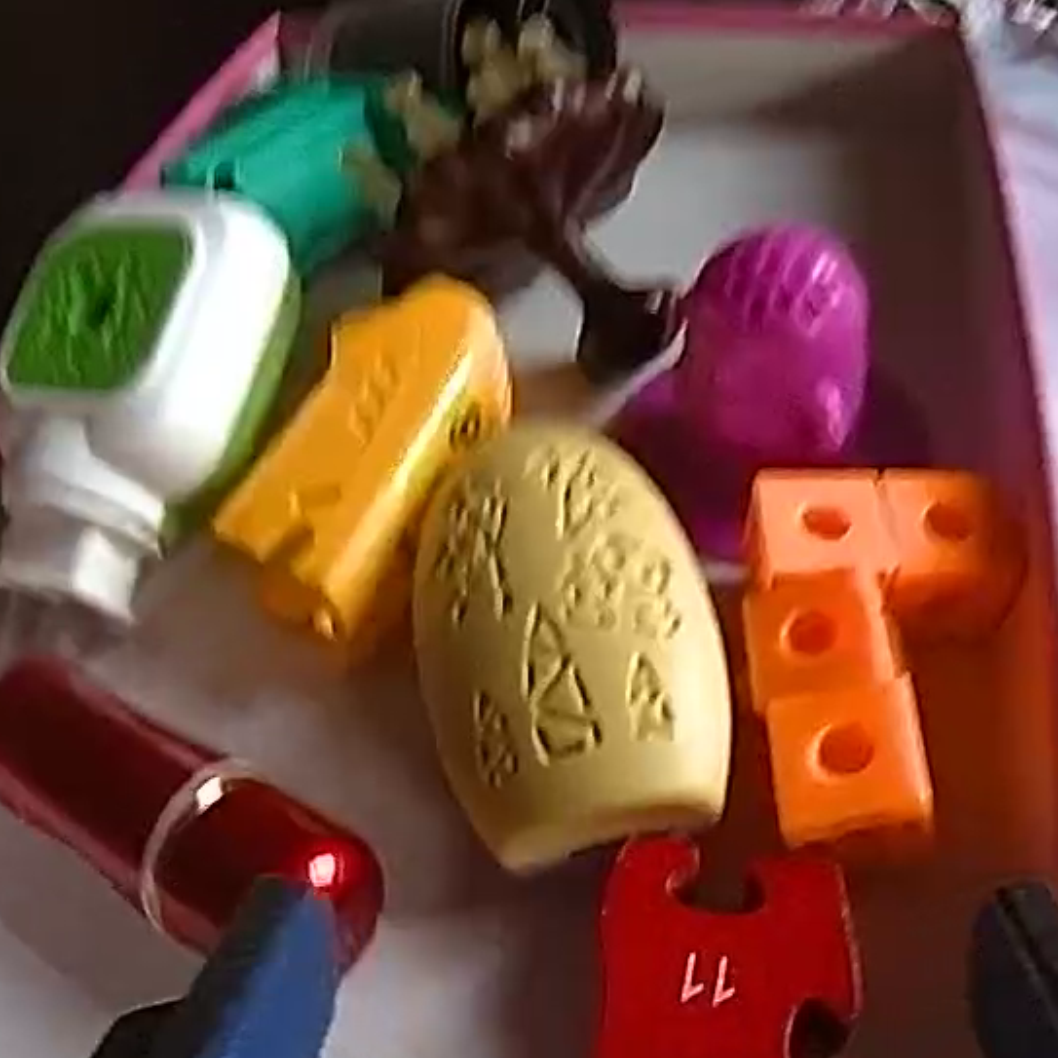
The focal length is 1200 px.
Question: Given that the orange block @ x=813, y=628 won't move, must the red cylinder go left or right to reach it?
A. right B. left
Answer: A.

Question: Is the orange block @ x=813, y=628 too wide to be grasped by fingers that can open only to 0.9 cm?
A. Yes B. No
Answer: A.

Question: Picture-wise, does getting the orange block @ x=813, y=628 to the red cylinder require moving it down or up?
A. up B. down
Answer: B.

